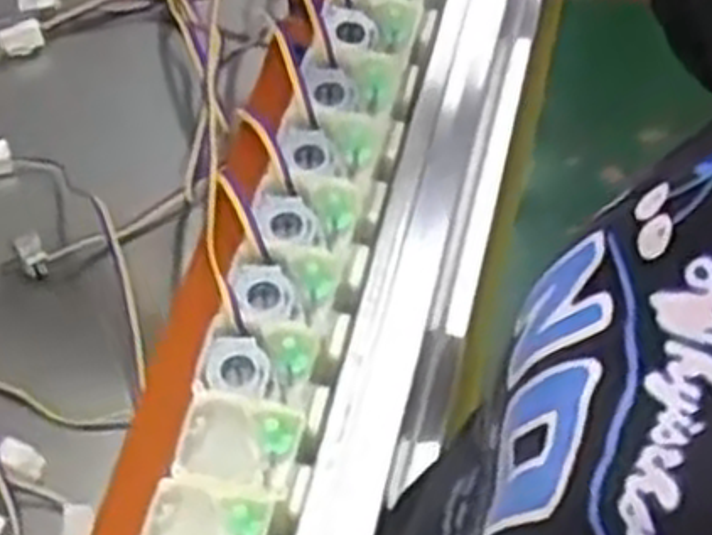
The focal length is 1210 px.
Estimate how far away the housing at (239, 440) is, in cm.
45.9
